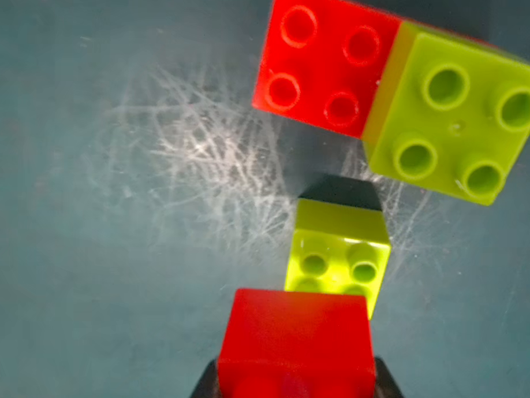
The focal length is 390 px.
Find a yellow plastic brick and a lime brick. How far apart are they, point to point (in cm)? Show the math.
Yellow plastic brick: at (459, 102), depth ≈ 8.3 cm
Lime brick: at (340, 239), depth ≈ 12.3 cm
Difference across the image ≈ 4.0 cm
Depth difference = 12.3 − 8.3 = 4.0 cm
Total distance = √(difference across the image² + depth difference²) = √(4.0² + 4.0²) = 5.7 cm
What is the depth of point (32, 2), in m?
0.120
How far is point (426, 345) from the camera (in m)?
0.166
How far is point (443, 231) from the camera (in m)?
0.144
